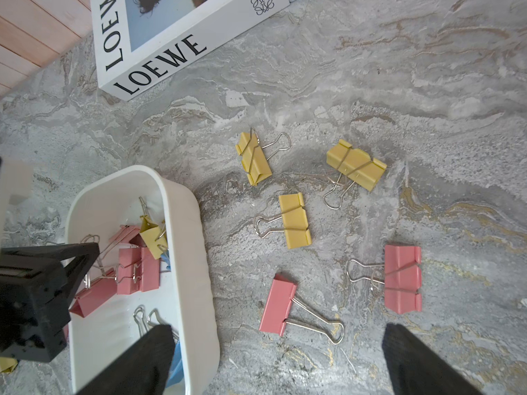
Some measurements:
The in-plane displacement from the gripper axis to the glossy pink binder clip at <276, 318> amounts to 1 cm to the left and 11 cm down.
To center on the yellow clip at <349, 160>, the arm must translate right.
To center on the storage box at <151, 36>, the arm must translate left.
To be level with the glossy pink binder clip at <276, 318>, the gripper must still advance 10 cm.
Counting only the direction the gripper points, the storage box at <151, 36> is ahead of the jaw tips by 28 cm.
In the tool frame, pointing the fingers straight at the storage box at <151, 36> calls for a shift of 16 cm to the left and 13 cm up.
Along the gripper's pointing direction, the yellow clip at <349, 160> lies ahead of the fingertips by 15 cm.
